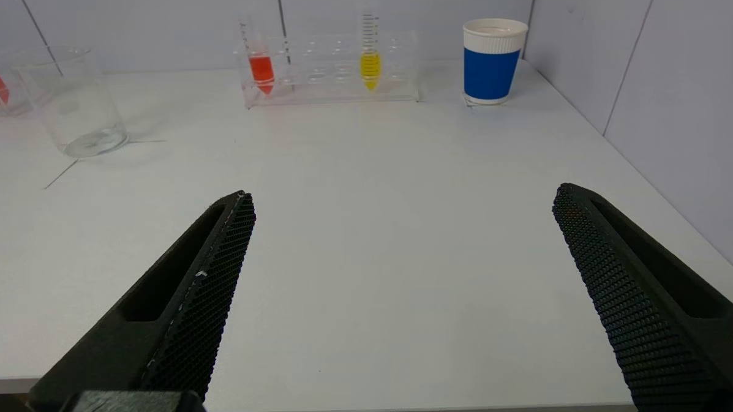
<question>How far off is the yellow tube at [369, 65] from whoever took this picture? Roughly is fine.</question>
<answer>It's 52 cm away.</answer>
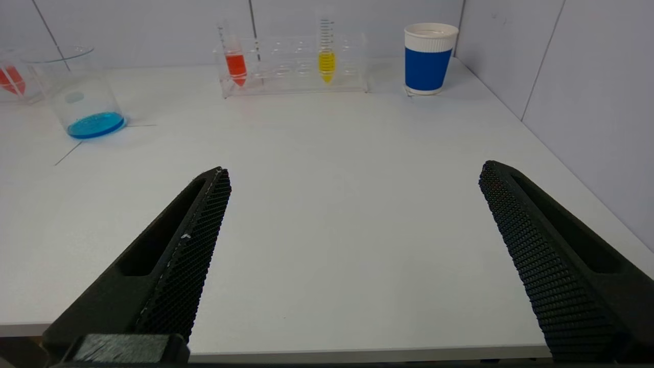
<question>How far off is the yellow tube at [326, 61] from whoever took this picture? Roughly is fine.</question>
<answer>It's 52 cm away.</answer>
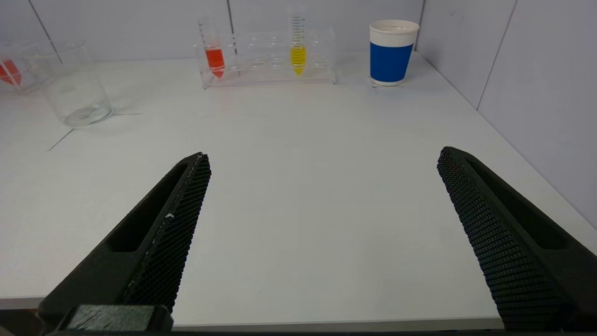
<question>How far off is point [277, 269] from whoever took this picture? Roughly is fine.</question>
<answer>It's 24 cm away.</answer>
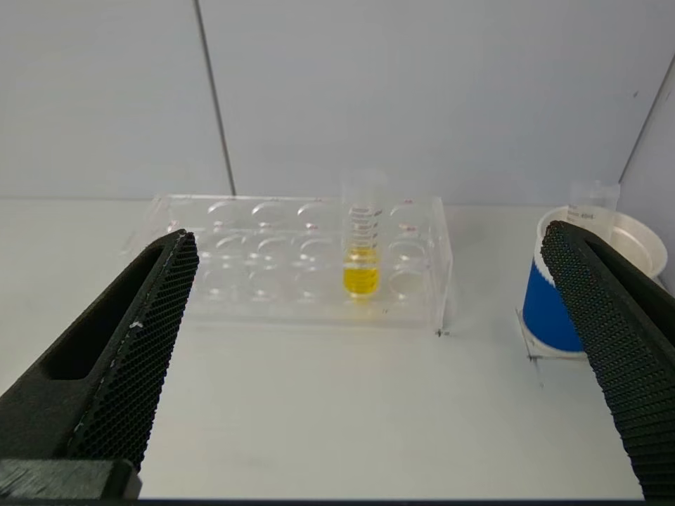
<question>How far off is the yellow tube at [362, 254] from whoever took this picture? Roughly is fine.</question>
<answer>It's 32 cm away.</answer>
